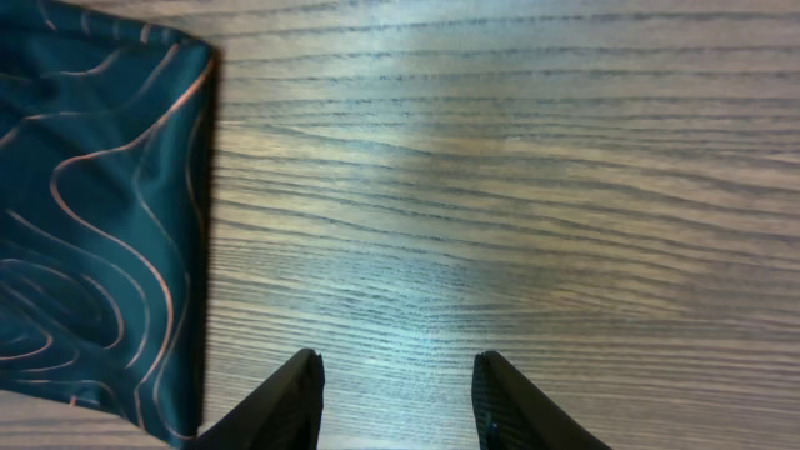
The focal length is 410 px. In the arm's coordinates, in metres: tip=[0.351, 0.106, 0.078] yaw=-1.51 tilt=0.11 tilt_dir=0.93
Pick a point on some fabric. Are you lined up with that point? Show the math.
Fabric: pixel (106, 75)
Where the gripper would land: (414, 235)
Error right in the image ~ -0.125 m
Error up in the image ~ 0.065 m
Image right, in the arm's axes = (cos(yaw), sin(yaw)) = (cos(-1.51), sin(-1.51)) = (0.061, -0.998)
Image up, in the arm's axes = (-sin(yaw), cos(yaw)) = (0.998, 0.061)
Move = error right * image right + error up * image up = -0.125 * (0.061, -0.998) + 0.065 * (0.998, 0.061) = (0.057, 0.129) m
New position = tip + move = (0.351, 0.106) + (0.057, 0.129) = (0.408, 0.235) m
Length of the move = sqrt(0.057**2 + 0.129**2) = 0.141 m
Lined up (within 0.02 m)? 0.141 >= 0.02, so no
